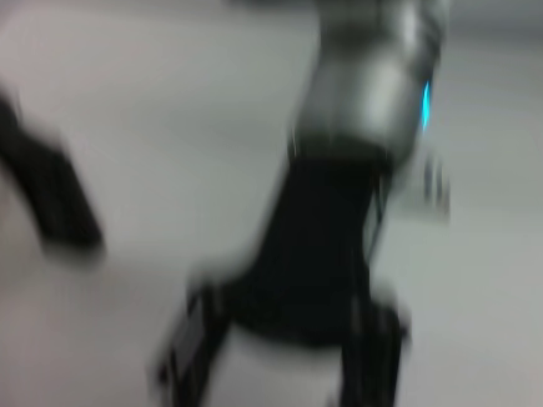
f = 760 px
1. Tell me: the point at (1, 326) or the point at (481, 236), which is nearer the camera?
the point at (1, 326)
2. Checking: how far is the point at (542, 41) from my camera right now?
31.3 inches
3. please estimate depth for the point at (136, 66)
30.7 inches
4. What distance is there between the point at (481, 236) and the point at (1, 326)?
13.8 inches
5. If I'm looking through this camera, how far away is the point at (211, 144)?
26.5 inches
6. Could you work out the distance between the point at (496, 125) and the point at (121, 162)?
13.7 inches
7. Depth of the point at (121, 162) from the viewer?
25.4 inches
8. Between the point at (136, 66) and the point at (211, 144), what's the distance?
6.4 inches
